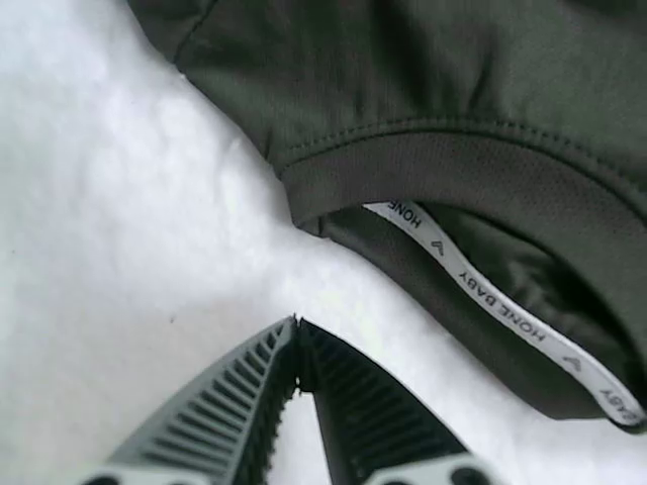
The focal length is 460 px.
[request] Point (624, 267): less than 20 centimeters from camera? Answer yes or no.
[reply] yes
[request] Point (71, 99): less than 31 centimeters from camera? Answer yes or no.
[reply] yes
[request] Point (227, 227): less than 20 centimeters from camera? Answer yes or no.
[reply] yes
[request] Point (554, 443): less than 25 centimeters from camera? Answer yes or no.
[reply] yes
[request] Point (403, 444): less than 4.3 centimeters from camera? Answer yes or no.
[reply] no
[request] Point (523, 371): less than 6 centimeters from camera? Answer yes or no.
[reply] no
